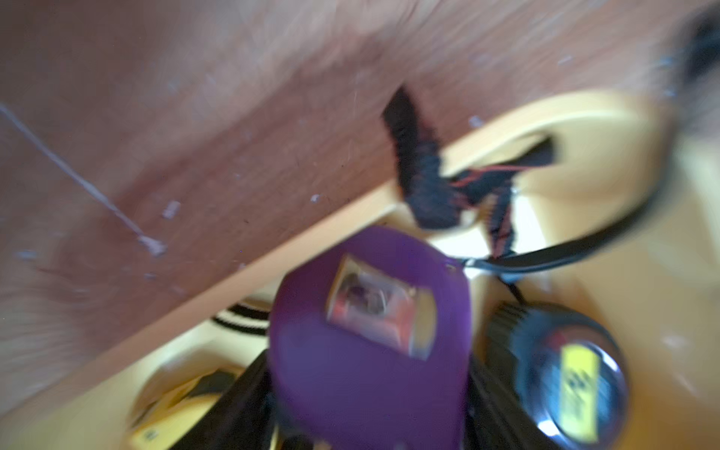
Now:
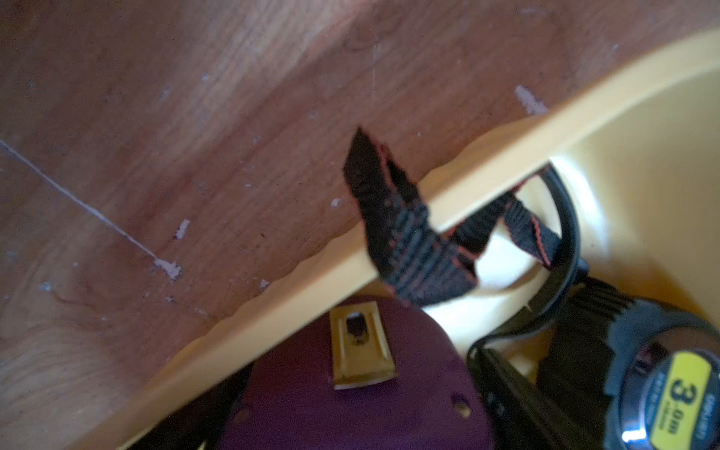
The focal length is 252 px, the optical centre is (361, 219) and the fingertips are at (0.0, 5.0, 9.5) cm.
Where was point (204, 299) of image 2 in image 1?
[183, 278]
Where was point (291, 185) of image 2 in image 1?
[277, 179]
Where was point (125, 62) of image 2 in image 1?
[138, 56]
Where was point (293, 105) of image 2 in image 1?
[285, 110]
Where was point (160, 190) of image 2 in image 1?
[154, 171]
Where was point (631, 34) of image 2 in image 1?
[560, 86]
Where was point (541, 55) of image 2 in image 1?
[491, 94]
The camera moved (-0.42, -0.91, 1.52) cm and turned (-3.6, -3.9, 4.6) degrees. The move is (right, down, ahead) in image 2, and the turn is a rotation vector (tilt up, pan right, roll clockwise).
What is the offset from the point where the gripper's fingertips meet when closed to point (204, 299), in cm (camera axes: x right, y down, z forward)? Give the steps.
In image 1: (183, 278)
Lens distortion: small
Without the rotation = (183, 278) rotated by (3.6, 3.9, -4.6) degrees = (214, 272)
Disparity in y = 272 - 299 = -27 px
Pixels from centre = 272 - 219 = 53 px
Depth = (focal length · move down - pixels from centre · move ahead) / disparity = (252 · (-0.91) - 53 · 1.52) / (-27) = (-229.32 - 80.56) / (-27) = -309.88 / (-27) = 11.5 cm
Right of the camera ≈ -7.2 cm
Down from the camera ≈ 3.4 cm
Offset = (right, down, depth) - fingertips = (-7.2, 3.4, 11.5) - (0.0, 5.0, 9.5) = (-7.2, -1.6, 2.0) cm
If I closed now, would that point be between the fingertips? no
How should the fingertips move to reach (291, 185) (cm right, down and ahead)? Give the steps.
In image 1: (277, 179)
Lens distortion: small
Without the rotation = (277, 179) rotated by (3.6, 3.9, -4.6) degrees = (291, 170)
Disparity in y = 170 - 185 = -15 px
Pixels from centre = 170 - 219 = -49 px
Depth = (focal length · move down - pixels from centre · move ahead) / disparity = (252 · (-0.91) - (-49) · 1.52) / (-15) = (-229.32 - (-74.48)) / (-15) = -154.84 / (-15) = 10.3 cm
Right of the camera = (x - centre x) · depth / focal length = (291 - 361) · 10.3 / 252 = -2.9 cm
Down from the camera = (y - centre y) · depth / focal length = (185 - 219) · 10.3 / 252 = -1.4 cm
Offset = (right, down, depth) - fingertips = (-2.9, -1.4, 10.3) - (0.0, 5.0, 9.5) = (-2.9, -6.4, 0.8) cm
If I closed now, would that point be between the fingertips? no
